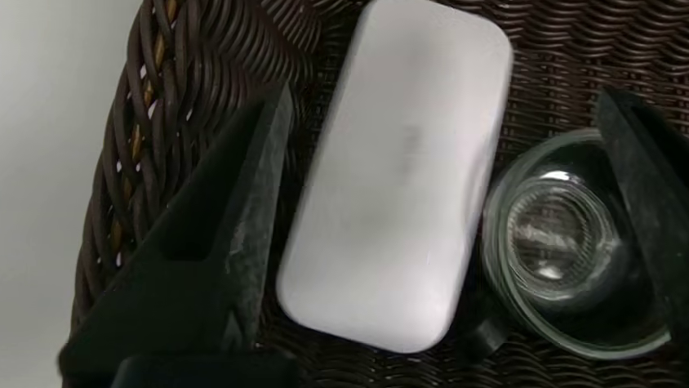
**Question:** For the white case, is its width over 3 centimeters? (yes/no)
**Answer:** yes

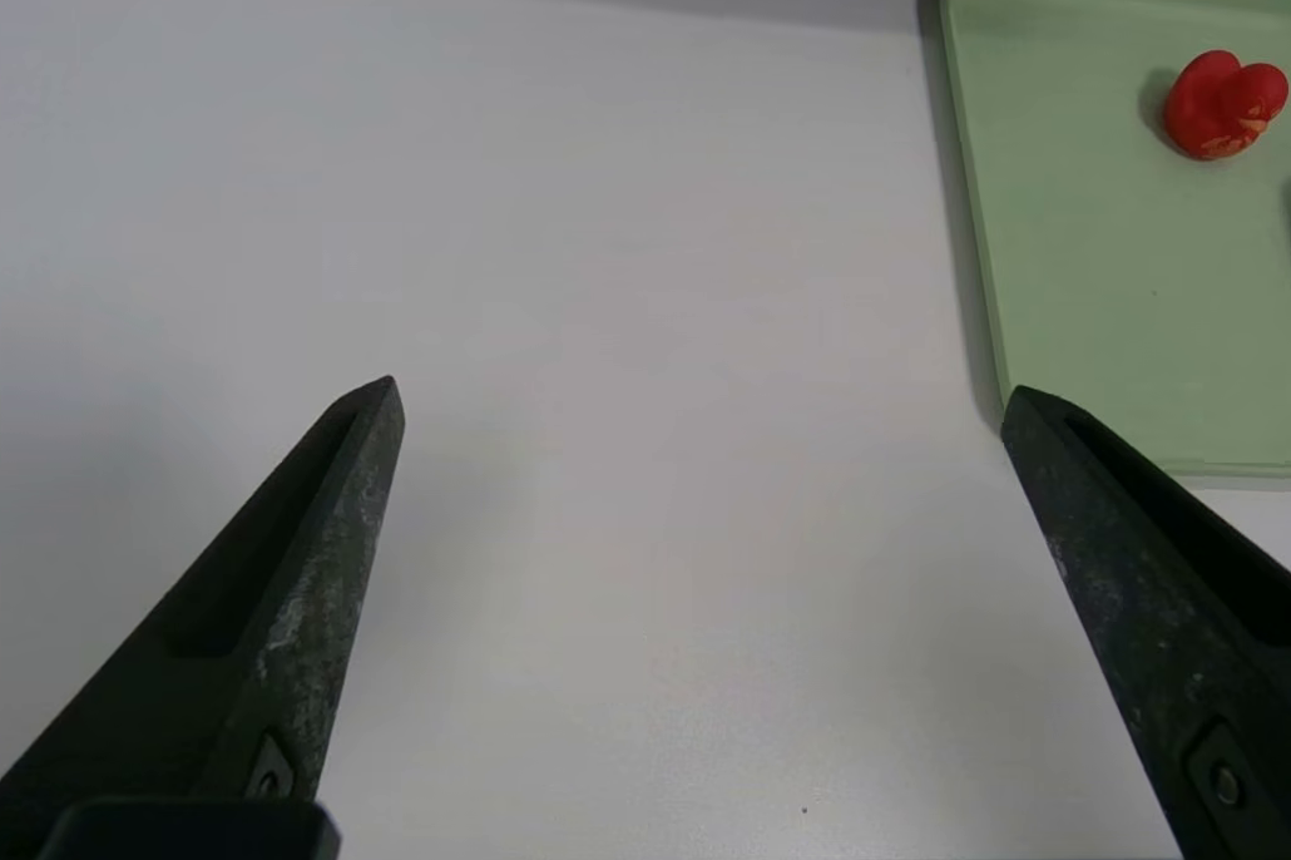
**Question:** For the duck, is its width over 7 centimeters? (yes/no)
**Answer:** no

